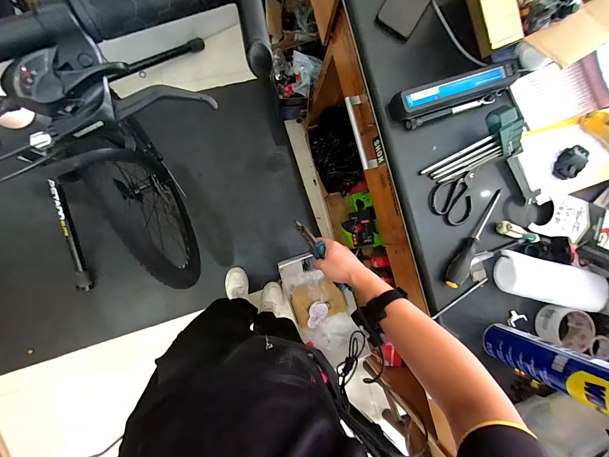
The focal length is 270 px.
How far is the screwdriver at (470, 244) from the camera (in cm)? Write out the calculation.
Edge pixels: (501, 192), (444, 282)
Physical size across the line of sight ≈ 20.5 cm
Size in pixels = √((501 - 444)² + (282 - 192)²) = 107 px
Distance from the camera = focal length · physical size / size in pixels = 270 · 20.5 / 107 = 51.7 cm
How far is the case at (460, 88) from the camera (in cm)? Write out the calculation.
Edge pixels: (388, 111), (517, 71)
Physical size across the line of sight ≈ 26.4 cm
Size in pixels = √((517 - 388)² + (111 - 71)²) = 135 px
Distance from the camera = focal length · physical size / size in pixels = 270 · 26.4 / 135 = 52.8 cm
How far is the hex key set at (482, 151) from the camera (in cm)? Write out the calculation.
Edge pixels: (438, 184), (521, 114)
Physical size across the line of sight ≈ 21.1 cm
Size in pixels = √((521 - 438)² + (184 - 114)²) = 109 px
Distance from the camera = focal length · physical size / size in pixels = 270 · 21.1 / 109 = 52.3 cm
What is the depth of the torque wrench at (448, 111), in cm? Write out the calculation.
Edge pixels: (404, 126), (501, 94)
Physical size across the line of sight ≈ 20.0 cm
Size in pixels = √((501 - 404)² + (126 - 94)²) = 102 px
Distance from the camera = focal length · physical size / size in pixels = 270 · 20.0 / 102 = 52.9 cm
